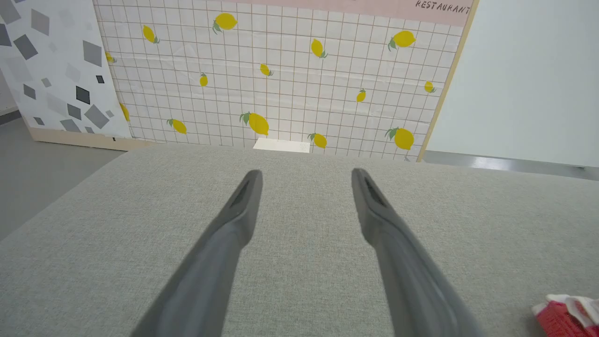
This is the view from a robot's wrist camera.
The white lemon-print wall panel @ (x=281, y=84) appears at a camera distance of 33 inches.
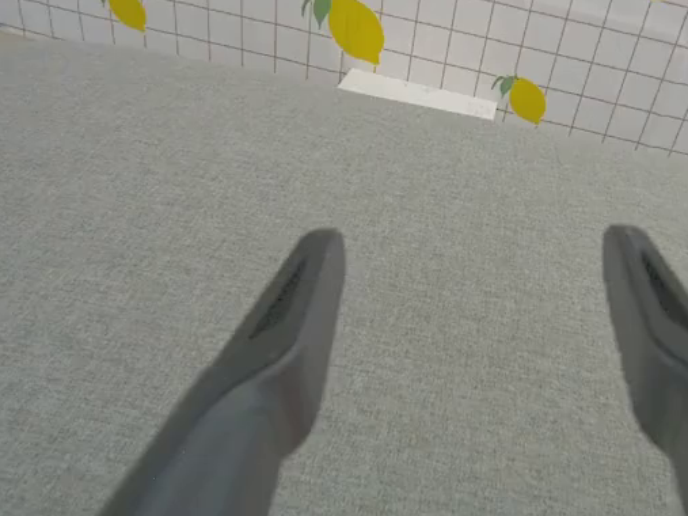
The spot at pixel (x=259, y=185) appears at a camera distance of 13 inches.
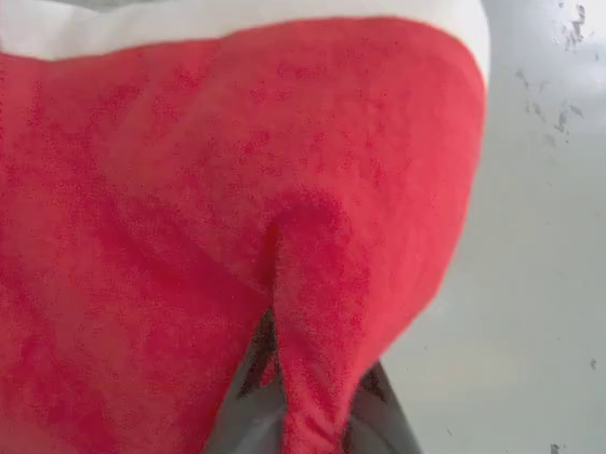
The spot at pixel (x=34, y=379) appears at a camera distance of 5 inches.
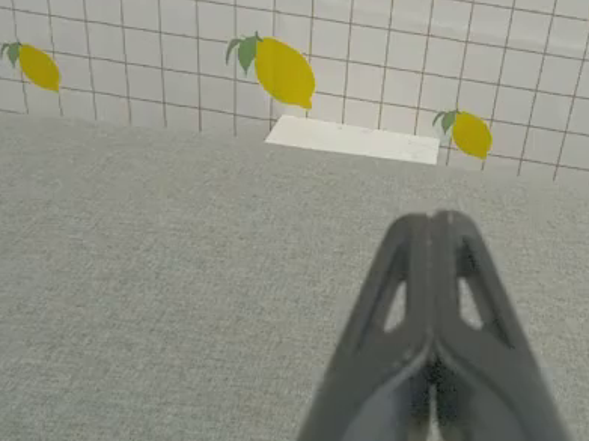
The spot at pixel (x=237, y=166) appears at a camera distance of 17 inches.
